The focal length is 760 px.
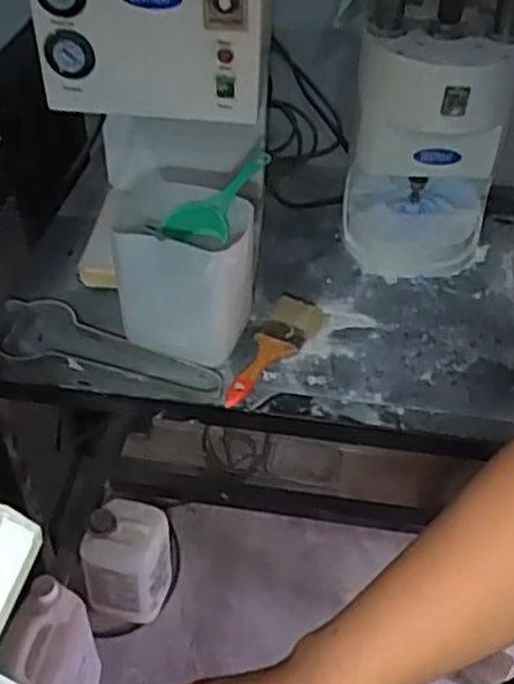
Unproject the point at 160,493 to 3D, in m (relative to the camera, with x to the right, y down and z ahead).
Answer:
(-0.183, 0.288, 1.444)

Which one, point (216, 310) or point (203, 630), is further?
point (203, 630)

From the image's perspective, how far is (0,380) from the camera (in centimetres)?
91.0

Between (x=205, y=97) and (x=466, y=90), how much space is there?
306 mm

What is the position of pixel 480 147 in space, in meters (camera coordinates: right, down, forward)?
(0.287, -0.250, 0.971)

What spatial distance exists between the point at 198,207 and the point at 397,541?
0.898m

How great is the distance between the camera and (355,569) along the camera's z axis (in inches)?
59.06

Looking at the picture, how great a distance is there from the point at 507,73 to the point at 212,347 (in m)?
0.475

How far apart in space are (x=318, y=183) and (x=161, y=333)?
18.54 inches

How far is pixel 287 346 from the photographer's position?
94.2cm

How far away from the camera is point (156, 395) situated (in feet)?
2.933

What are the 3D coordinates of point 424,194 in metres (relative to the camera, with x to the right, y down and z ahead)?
(0.247, -0.218, 1.113)

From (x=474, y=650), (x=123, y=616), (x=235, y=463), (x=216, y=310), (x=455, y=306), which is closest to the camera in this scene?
(x=474, y=650)

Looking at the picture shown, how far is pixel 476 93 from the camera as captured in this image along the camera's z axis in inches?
34.89

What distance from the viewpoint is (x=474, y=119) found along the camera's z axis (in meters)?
0.920

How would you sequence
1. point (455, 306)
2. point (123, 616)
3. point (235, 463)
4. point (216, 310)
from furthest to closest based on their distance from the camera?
point (235, 463) > point (123, 616) > point (455, 306) > point (216, 310)

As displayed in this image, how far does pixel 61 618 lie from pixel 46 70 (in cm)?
79.4

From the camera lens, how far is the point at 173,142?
106.3cm

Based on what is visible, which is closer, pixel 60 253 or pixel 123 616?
pixel 60 253

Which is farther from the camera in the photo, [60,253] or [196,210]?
[60,253]

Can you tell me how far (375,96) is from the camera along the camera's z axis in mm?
920

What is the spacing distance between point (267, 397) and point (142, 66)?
1.291 ft

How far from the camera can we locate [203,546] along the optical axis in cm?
153.2
